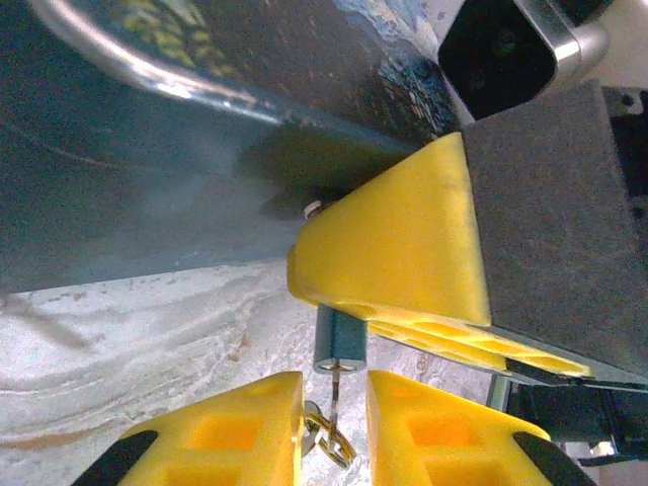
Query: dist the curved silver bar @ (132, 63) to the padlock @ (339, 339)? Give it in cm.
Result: 6.7 cm
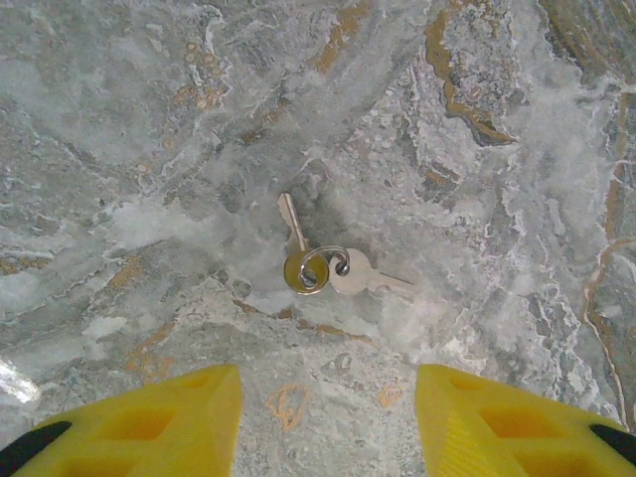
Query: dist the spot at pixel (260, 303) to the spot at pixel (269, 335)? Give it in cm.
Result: 1.1 cm
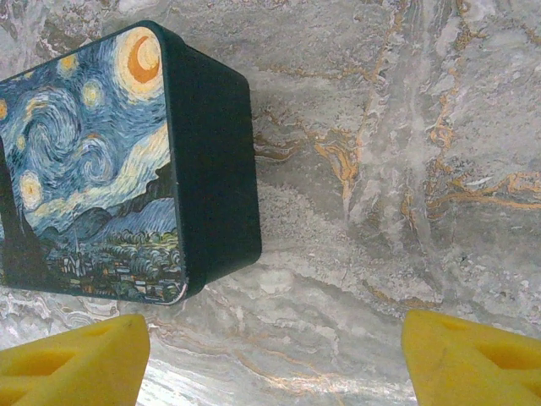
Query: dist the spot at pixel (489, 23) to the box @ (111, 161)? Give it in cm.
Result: 18.9 cm
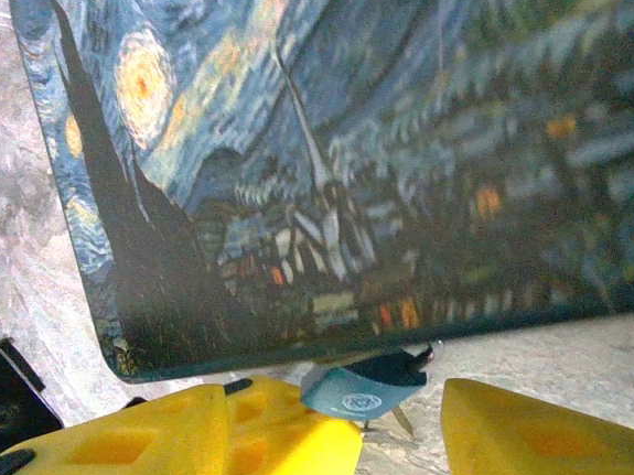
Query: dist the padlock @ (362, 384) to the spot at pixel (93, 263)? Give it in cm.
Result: 7.8 cm
